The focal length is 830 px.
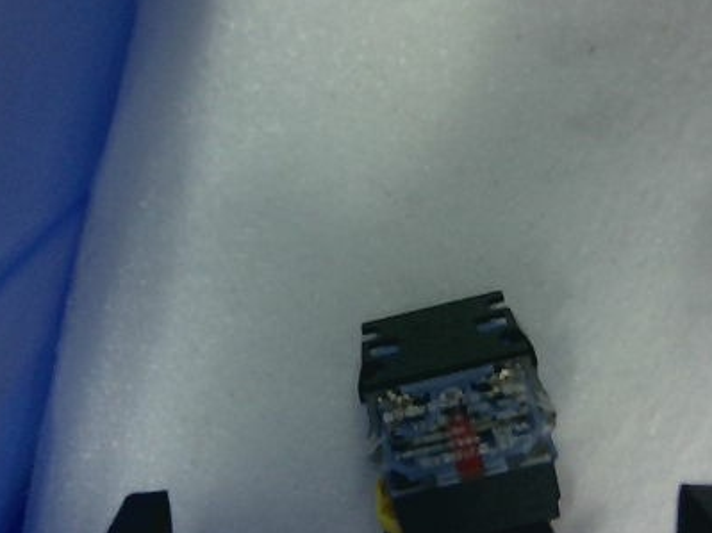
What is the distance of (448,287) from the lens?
7.27 inches

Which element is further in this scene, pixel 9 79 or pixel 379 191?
pixel 379 191

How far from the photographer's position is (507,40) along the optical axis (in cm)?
16.5

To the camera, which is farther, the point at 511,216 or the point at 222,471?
the point at 222,471

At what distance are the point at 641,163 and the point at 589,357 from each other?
47 mm

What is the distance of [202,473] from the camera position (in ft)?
0.659

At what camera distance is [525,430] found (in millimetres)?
162

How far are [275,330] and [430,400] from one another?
44 millimetres

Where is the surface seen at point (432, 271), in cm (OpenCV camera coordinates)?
(1.7, 0.1, 18.3)

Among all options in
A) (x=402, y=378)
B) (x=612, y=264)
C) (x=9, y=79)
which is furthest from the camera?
(x=612, y=264)

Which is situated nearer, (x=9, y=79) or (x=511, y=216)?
(x=9, y=79)

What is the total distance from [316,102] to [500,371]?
0.214 ft

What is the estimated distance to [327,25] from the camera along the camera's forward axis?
163 mm

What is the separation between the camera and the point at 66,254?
173 millimetres

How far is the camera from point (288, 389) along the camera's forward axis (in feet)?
0.634

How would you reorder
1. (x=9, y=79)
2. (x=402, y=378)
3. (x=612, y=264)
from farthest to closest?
(x=612, y=264)
(x=402, y=378)
(x=9, y=79)

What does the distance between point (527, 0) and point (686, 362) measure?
9.1cm

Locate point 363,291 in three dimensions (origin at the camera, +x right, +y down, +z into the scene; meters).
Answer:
(0.002, 0.005, 0.185)

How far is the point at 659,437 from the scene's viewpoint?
20.1cm

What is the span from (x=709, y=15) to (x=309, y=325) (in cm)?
10.6

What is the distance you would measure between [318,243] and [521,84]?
55mm

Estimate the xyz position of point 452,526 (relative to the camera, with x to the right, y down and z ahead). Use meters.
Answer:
(0.019, 0.052, 0.169)

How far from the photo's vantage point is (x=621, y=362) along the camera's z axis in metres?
0.193
